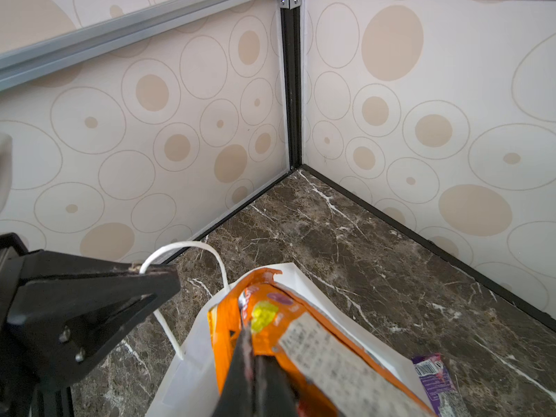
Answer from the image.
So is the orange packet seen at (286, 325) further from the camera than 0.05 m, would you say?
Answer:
Yes
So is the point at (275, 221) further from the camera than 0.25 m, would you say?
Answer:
Yes
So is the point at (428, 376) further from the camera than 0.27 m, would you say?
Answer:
Yes
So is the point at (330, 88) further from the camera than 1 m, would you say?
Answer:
No
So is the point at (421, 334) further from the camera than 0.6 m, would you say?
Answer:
No
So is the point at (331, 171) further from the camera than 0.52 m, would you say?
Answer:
Yes
